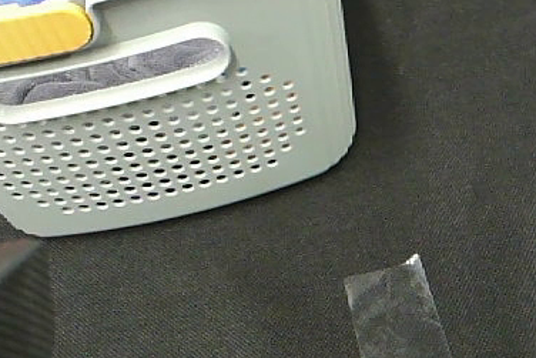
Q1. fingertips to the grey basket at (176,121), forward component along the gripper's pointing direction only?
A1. 243 millimeters in the pointing direction.

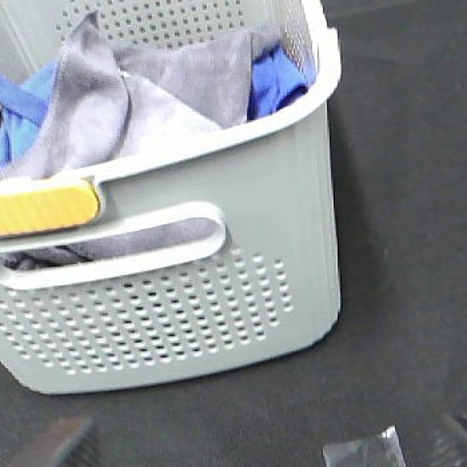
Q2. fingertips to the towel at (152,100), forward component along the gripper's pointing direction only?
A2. 411 millimeters in the pointing direction.

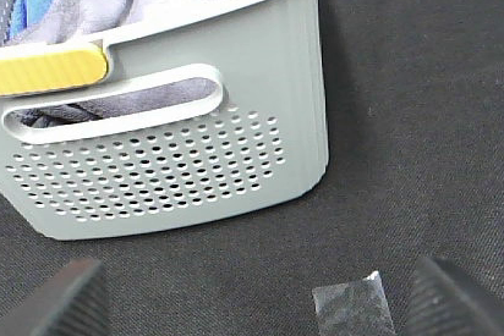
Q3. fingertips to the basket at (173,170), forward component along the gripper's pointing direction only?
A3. 255 millimeters in the pointing direction.

